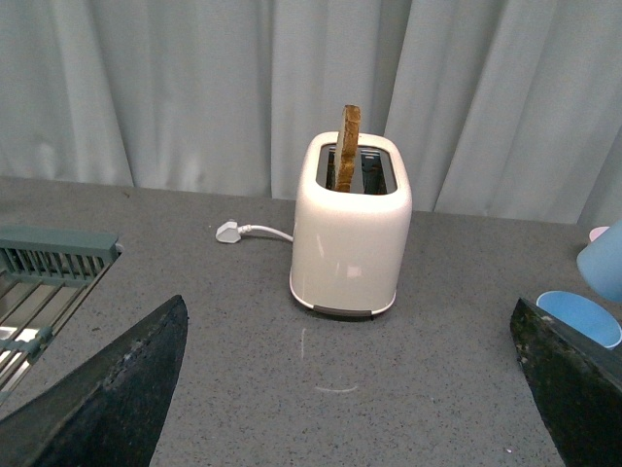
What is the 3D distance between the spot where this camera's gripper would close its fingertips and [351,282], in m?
0.346

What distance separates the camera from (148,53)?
0.623 metres

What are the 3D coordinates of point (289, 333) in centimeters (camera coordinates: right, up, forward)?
(-2.6, -11.2, 46.2)

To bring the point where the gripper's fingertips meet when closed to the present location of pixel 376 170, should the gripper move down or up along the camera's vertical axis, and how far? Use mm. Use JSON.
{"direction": "up", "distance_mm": 112}

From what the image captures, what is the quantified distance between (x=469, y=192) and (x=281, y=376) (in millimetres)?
484

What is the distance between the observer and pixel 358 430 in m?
0.367

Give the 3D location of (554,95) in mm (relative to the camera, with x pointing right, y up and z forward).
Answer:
(381, 223, 600)

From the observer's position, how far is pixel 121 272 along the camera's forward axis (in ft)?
1.772

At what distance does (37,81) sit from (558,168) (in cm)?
90.7

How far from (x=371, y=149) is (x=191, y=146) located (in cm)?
35.6

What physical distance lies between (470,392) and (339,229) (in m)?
0.222

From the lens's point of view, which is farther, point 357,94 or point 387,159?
point 357,94

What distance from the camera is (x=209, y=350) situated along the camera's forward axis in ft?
1.424

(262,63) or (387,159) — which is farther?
(262,63)

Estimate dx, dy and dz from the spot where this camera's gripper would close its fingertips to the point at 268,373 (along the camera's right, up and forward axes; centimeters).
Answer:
(-5.5, -12.5, 31.2)

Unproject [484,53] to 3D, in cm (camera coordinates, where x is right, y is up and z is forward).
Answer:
(26.2, 28.0, 57.9)

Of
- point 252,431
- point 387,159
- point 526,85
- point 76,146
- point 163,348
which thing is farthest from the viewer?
point 76,146

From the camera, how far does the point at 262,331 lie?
18.16 inches

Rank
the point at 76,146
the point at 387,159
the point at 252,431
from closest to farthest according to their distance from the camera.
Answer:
the point at 252,431 < the point at 387,159 < the point at 76,146

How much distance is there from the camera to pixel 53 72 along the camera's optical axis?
650mm

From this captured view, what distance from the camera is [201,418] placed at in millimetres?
367

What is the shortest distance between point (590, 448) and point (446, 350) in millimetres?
403

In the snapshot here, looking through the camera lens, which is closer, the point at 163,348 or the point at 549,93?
the point at 163,348

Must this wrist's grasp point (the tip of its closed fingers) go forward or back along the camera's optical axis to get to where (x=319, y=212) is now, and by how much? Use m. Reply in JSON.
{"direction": "forward", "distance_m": 0.304}

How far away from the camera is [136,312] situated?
1.569 feet

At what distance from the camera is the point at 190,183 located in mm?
751

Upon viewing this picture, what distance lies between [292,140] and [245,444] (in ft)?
1.596
